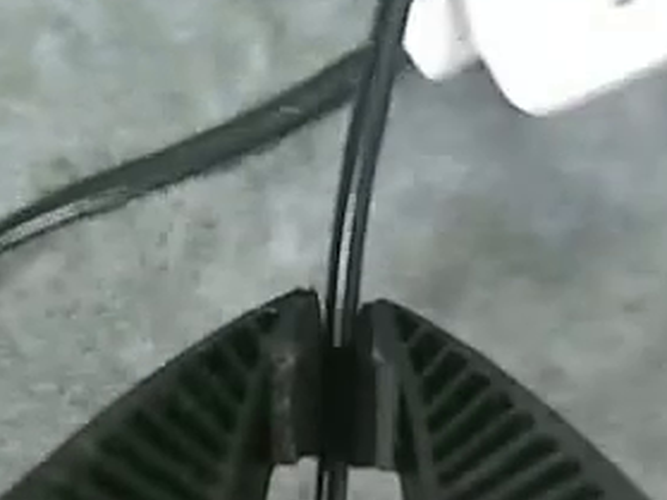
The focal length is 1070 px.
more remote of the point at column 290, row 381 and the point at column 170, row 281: The point at column 170, row 281.
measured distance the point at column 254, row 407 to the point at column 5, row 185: 6 cm.
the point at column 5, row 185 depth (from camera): 15 cm.
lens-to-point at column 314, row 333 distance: 12 cm.
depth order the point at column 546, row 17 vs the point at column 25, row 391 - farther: The point at column 25, row 391.
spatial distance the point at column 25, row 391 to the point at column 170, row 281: 3 cm.
